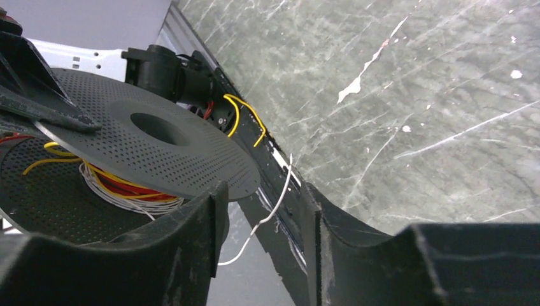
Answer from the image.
Depth check: which is nearer the camera, the surface at <17, 229> or the surface at <377, 86>? -> The surface at <17, 229> is in front.
Depth check: which is nearer the camera, the surface at <327, 38> or the surface at <204, 262>? -> The surface at <204, 262> is in front.
Depth check: which is nearer the camera, the surface at <234, 109> or the surface at <324, 57>? -> The surface at <324, 57> is in front.
